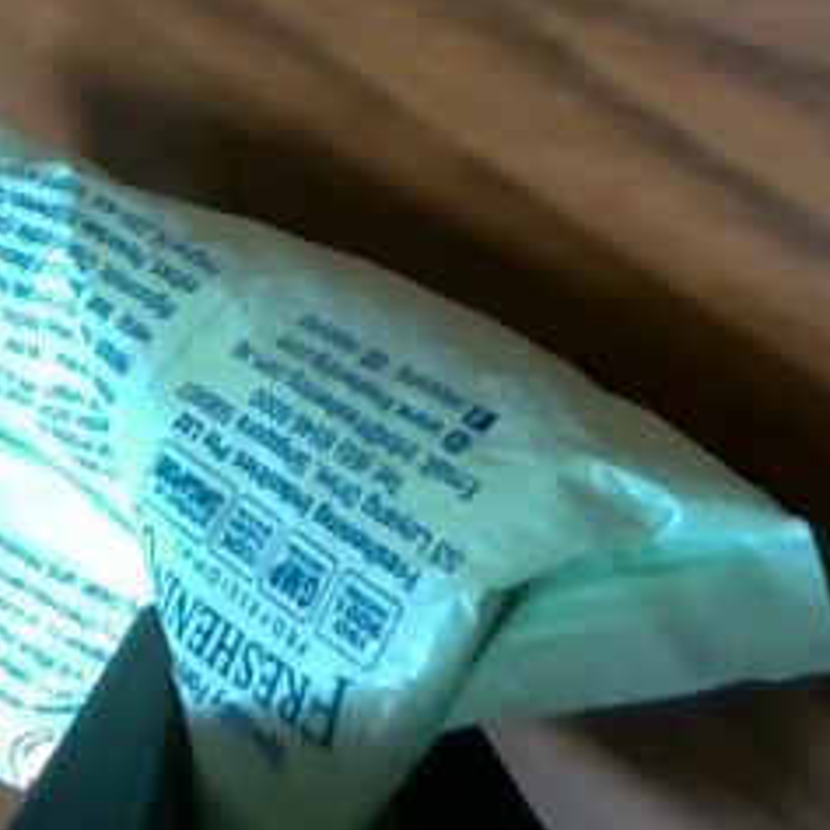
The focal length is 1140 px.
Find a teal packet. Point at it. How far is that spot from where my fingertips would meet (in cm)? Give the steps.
Where the fingertips would meet: pixel (292, 667), depth ≈ 9.5 cm
Teal packet: pixel (176, 415), depth ≈ 8.1 cm
Ahead = object depth - fingertip depth = 8.1 - 9.5 = -1.4 cm
Right of the fingertips ≈ -0.8 cm
Down from the fingertips ≈ -2.3 cm
Distance = √(ahead² + right² + down²) = √((-1.4)² + (-0.8)² + (-2.3)²) = 2.8 cm
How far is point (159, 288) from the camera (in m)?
0.088
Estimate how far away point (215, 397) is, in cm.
8.1
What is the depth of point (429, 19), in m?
0.103
